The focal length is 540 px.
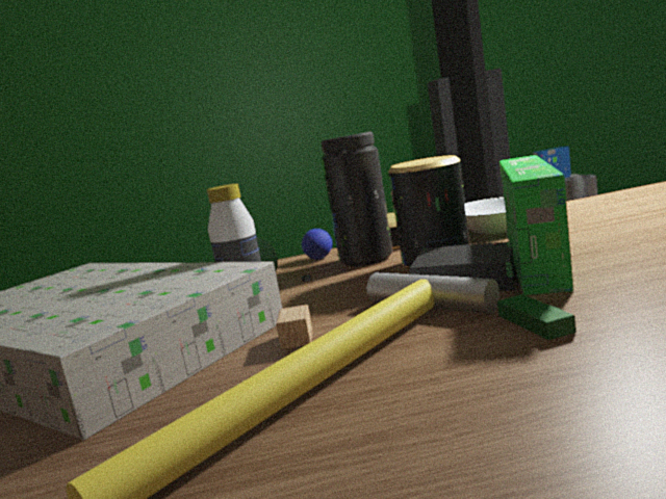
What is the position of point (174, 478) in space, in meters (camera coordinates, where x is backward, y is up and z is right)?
(-0.261, -0.113, -0.078)

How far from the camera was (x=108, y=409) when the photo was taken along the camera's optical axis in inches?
13.24

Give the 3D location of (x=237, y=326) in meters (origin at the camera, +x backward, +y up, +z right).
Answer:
(-0.432, -0.063, -0.077)

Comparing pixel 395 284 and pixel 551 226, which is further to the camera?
pixel 395 284

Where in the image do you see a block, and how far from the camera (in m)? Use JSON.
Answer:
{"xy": [537, 317], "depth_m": 0.361}

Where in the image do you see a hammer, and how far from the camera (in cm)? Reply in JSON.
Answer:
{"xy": [278, 385], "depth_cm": 31.0}

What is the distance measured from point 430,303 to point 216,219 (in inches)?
8.47

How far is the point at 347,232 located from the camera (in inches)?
24.29

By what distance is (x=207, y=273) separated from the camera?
0.466m

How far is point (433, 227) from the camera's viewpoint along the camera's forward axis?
54.3cm

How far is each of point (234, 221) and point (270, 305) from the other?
94 millimetres

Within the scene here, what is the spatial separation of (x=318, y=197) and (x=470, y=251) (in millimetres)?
2418

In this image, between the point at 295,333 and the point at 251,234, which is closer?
the point at 295,333

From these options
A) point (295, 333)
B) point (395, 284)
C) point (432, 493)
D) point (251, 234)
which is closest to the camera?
point (432, 493)

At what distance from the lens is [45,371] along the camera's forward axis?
0.327 m

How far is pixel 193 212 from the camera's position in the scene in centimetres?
277.4

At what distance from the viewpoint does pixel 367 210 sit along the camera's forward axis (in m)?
0.608

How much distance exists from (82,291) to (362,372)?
0.283m

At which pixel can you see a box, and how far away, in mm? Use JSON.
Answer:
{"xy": [537, 225], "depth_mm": 427}

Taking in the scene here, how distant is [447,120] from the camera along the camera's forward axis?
6.920ft
